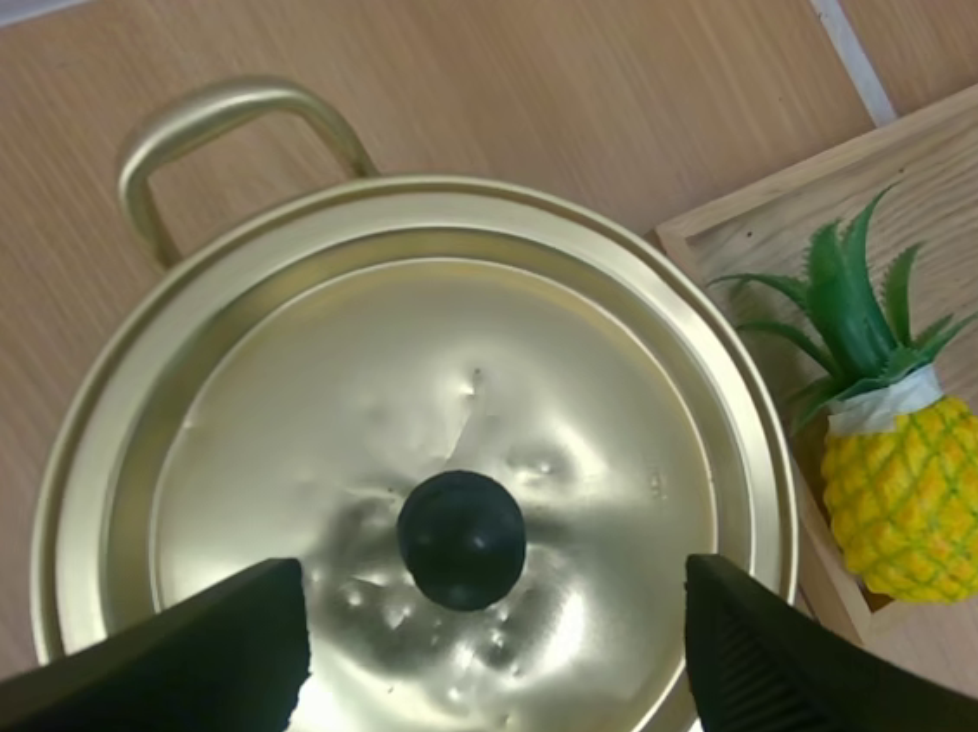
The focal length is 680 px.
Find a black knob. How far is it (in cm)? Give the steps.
Pixel: (459, 526)
Edge pixels: (433, 476), (495, 600)
Span in the image = √((495 − 433)² + (600 − 476)²) = 139 px
Actual span ≈ 2.9 cm
Distance = focal length × actual span / span in the image = 680 × 2.9 / 139 = 14.2 cm
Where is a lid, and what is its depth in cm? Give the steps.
Pixel: (383, 336)
Edge pixels: (42, 503), (790, 503)
Span in the image = 790 − 42 = 748 px
Actual span ≈ 17.0 cm
Distance = focal length × actual span / span in the image = 680 × 17.0 / 748 = 15.5 cm
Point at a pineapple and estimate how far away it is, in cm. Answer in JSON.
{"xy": [921, 494], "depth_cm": 19.6}
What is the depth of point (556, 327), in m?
0.167
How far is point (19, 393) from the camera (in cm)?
20.3
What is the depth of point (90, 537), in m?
0.141
